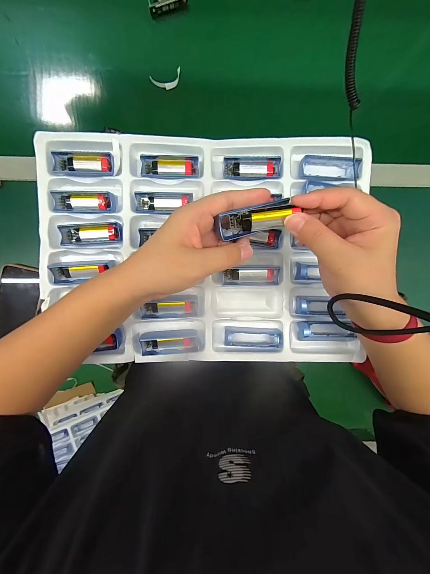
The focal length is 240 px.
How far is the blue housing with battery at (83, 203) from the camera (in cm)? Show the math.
Opposite edges: (52, 201), (116, 203)
True span ≈ 8.7 cm
Apparent span = sqrt((116 - 52)^2 + (203 - 201)^2) = 64 px
Depth = focal length * true span / apparent span = 240 * 8.7 / 64 = 32.6 cm
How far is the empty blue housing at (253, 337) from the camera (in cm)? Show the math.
Opposite edges: (224, 337), (282, 339)
True span ≈ 8.2 cm
Apparent span = sqrt((282 - 224)^2 + (339 - 337)^2) = 58 px
Depth = focal length * true span / apparent span = 240 * 8.2 / 58 = 33.9 cm
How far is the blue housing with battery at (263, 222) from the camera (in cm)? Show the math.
Opposite edges: (214, 231), (301, 208)
True span ≈ 8.4 cm
Apparent span = sqrt((301 - 214)^2 + (231 - 208)^2) = 90 px
Depth = focal length * true span / apparent span = 240 * 8.4 / 90 = 22.4 cm
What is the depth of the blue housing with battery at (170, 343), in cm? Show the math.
Opposite edges: (139, 345), (200, 340)
True span ≈ 8.6 cm
Apparent span = sqrt((200 - 139)^2 + (345 - 340)^2) = 61 px
Depth = focal length * true span / apparent span = 240 * 8.6 / 61 = 33.8 cm
